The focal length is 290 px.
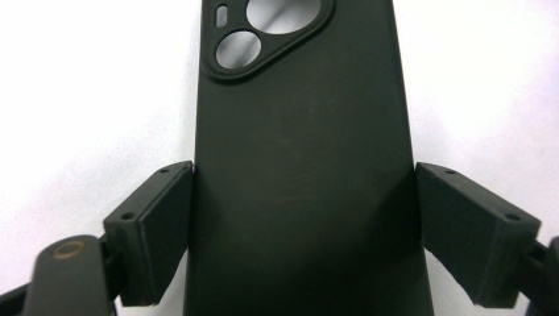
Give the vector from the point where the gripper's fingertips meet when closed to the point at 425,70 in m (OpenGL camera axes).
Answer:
(0.056, 0.047, -0.016)

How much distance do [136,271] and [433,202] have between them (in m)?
0.078

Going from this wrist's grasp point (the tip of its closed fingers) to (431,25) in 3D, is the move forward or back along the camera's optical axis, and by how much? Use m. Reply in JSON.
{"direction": "forward", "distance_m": 0.023}

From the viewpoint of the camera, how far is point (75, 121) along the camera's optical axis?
0.119 metres

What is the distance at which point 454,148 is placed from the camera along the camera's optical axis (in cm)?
11.9

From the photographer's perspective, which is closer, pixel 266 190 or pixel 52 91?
pixel 266 190

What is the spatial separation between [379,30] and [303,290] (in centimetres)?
8.6

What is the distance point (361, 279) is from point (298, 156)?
4.0cm

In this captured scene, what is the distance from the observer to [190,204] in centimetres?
8.7

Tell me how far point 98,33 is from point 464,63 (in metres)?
0.170

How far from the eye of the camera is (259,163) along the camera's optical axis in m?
0.087

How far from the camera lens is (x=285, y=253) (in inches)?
3.26

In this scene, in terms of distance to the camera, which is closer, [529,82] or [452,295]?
[452,295]

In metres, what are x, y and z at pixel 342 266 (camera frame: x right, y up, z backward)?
(0.018, -0.031, -0.082)

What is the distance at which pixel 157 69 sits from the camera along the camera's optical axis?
0.416 ft

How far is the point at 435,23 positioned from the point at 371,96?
7.9 centimetres

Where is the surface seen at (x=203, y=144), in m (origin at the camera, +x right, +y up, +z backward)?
(-0.024, 0.004, -0.091)

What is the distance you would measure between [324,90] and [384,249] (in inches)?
2.04

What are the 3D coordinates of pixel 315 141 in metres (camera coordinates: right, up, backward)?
(0.011, 0.005, -0.088)

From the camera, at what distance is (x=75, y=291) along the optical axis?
0.154 ft

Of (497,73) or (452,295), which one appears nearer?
(452,295)

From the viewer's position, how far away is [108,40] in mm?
131

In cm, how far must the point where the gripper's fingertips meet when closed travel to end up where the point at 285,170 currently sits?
2.8

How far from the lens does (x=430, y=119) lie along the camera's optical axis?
122 mm

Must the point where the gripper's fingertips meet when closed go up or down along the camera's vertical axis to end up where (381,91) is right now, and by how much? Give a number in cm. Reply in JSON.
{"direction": "up", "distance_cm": 2.9}
